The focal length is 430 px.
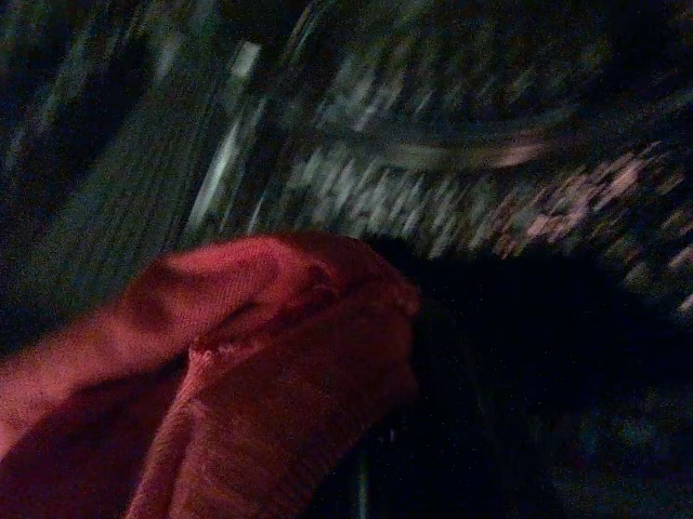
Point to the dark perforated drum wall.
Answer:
(455,150)

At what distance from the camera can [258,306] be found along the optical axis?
0.101 metres
